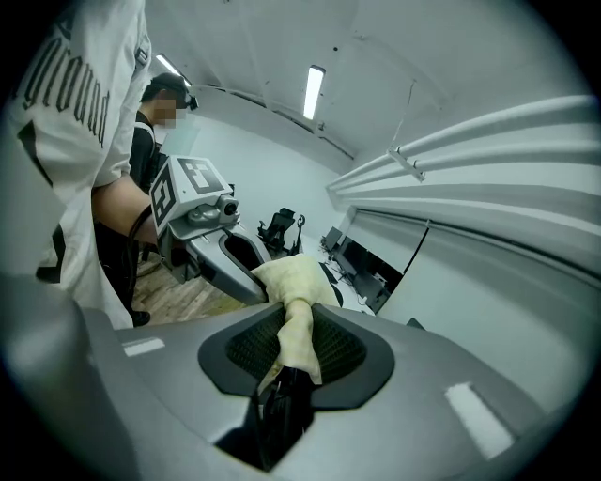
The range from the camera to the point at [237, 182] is 3.11 m.
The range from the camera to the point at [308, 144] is 3.15 m.
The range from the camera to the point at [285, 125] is 2.99 m.
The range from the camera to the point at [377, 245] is 1.80 m.
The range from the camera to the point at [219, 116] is 2.71 m.
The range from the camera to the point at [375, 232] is 1.95 m.
